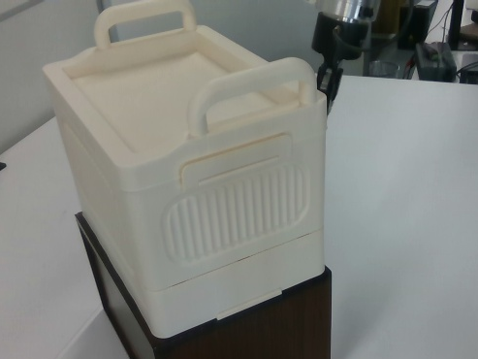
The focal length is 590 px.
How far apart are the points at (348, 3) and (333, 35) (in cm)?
4.8
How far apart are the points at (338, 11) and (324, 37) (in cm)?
4.3
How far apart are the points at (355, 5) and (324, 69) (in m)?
0.10
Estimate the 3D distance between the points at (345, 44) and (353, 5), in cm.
5.3
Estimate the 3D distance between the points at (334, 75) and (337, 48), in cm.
3.8
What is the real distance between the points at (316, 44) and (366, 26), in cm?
7.6
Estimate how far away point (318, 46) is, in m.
0.85
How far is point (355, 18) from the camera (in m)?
0.82
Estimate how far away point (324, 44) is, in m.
0.84
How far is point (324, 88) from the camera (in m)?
0.84
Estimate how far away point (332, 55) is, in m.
0.84
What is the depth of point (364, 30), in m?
0.83
